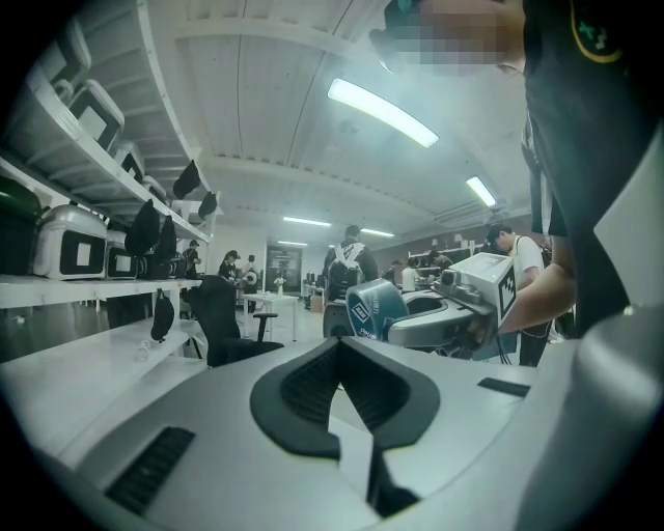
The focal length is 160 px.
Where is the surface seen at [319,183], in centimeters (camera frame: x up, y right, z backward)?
(135.0, -26.1, -246.3)

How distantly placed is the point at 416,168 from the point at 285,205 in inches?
109.86

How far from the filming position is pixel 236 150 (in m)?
1.714

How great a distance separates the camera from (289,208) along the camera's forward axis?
143.01 inches

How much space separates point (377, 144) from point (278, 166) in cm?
149.7

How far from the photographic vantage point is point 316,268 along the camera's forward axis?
497.4 centimetres

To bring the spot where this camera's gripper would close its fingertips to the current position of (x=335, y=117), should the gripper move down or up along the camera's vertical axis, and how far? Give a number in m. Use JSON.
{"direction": "up", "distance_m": 1.652}

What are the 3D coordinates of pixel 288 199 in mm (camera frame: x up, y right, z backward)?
(1370, -983, -3172)

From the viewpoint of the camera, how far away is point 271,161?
203.8 cm

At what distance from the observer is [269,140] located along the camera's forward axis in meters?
1.631

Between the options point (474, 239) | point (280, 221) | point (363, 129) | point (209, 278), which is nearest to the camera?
point (209, 278)

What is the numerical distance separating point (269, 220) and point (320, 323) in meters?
3.070

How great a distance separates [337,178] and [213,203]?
2.045m

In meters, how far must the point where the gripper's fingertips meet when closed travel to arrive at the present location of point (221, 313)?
1.437

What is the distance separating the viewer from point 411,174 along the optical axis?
7.422ft

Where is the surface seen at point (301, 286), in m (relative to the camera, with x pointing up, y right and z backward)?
(-0.753, -1.042, -4.829)

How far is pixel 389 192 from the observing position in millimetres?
2884

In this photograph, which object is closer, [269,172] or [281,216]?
[269,172]

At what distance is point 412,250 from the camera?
4.501 m

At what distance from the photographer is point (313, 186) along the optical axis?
8.676 ft

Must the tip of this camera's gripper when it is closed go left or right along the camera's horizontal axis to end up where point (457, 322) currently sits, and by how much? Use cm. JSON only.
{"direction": "right", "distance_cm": 12.3}

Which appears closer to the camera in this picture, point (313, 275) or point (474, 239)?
point (474, 239)

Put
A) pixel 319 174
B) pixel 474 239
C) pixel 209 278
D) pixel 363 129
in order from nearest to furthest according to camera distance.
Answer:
pixel 209 278
pixel 363 129
pixel 319 174
pixel 474 239

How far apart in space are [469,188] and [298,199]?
3.496 metres

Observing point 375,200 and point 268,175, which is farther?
point 375,200

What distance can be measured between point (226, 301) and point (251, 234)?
347.5 cm

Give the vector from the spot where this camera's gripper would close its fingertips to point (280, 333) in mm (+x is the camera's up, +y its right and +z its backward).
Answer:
(-1262, -1009, -2572)
